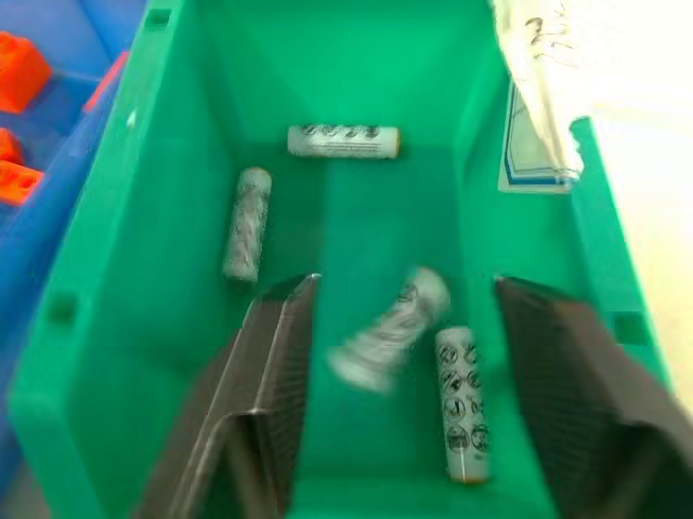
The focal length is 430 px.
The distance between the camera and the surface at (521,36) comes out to 5.2 inches.
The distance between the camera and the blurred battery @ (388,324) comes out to 7.2 inches.
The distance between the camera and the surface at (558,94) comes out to 4.8 inches.
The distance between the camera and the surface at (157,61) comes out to 5.2 inches.
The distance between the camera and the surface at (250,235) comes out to 7.8 inches.
